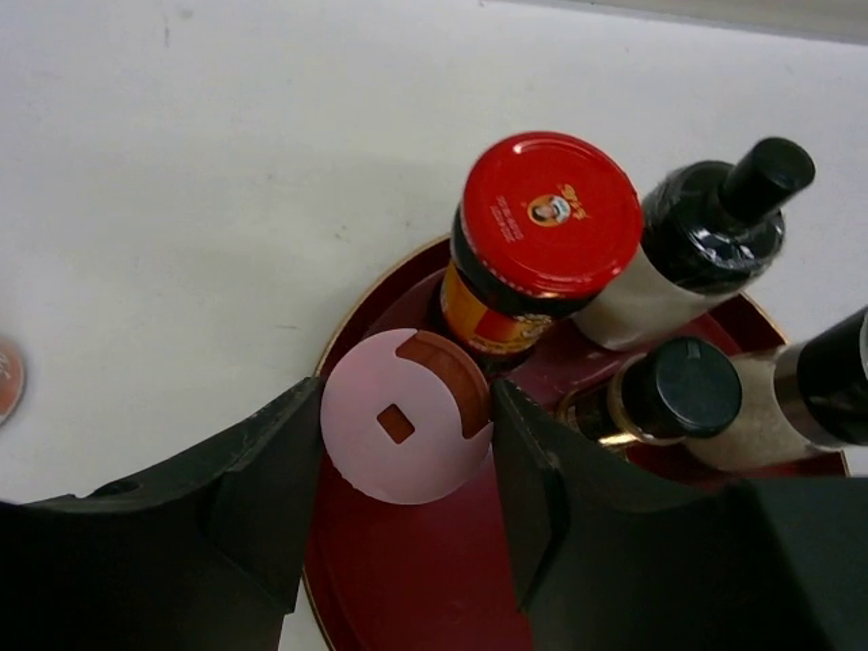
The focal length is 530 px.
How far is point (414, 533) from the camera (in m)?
0.276
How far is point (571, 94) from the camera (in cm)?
38.3
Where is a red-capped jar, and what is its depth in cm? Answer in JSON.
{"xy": [547, 227], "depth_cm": 18.5}
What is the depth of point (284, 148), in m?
0.342
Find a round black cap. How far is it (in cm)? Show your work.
Position in the image: (682, 389)
Opposite edges: (680, 338), (683, 436)
Apparent size = sqrt((683 - 680)^2 + (436 - 338)^2) = 98 px
Real size: about 3.8 cm
Distance from the camera = focal length * real size / apparent size = 530 * 3.8 / 98 = 20.6 cm
